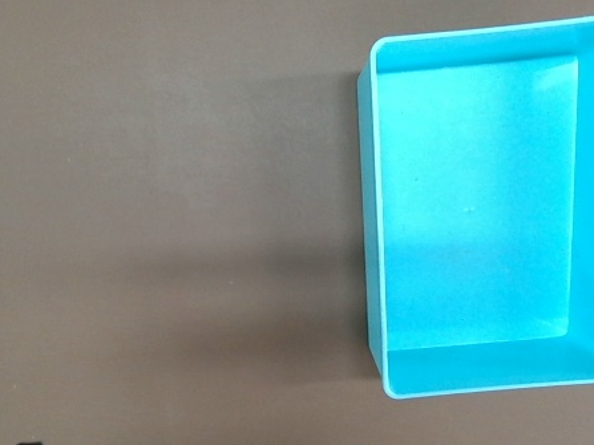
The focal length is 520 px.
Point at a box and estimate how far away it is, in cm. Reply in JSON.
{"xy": [510, 137], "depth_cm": 52.9}
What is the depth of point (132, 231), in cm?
55.6
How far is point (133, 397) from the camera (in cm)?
59.1
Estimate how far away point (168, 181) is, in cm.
54.5
